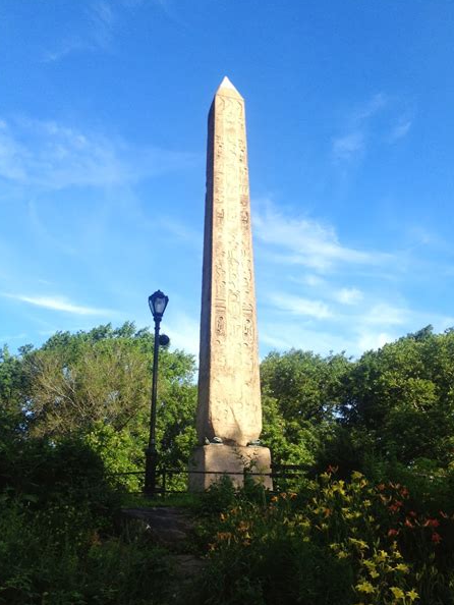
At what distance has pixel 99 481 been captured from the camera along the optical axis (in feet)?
27.0

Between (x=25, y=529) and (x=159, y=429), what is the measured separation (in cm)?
2459

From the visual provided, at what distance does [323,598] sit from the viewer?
4.16 m

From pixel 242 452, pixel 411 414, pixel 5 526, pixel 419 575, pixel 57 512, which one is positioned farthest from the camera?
pixel 411 414

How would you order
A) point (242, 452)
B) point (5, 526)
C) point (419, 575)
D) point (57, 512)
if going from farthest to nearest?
1. point (242, 452)
2. point (57, 512)
3. point (5, 526)
4. point (419, 575)

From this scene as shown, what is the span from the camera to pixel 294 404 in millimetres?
32859

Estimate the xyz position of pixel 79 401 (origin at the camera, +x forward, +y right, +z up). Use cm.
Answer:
(3099, -842, -569)

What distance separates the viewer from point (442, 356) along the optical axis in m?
29.1

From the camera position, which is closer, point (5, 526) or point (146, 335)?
point (5, 526)

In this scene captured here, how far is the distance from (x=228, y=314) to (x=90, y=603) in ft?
26.3

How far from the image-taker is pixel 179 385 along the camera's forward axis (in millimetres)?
35986

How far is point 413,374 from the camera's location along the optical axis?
1168 inches

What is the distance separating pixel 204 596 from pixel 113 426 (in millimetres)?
27411

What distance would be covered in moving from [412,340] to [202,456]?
25812 mm

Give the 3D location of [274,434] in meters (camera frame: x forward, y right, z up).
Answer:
(27.30, 2.40, -6.68)

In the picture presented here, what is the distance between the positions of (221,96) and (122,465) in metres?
17.5

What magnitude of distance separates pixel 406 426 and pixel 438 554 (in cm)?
2258

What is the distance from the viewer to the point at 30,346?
41261mm

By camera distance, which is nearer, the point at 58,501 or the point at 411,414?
the point at 58,501

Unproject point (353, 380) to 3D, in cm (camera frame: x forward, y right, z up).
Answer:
(3207, 754, -463)

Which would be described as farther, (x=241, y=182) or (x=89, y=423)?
(x=89, y=423)

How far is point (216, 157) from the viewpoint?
517 inches

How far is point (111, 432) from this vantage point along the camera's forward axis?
2684cm
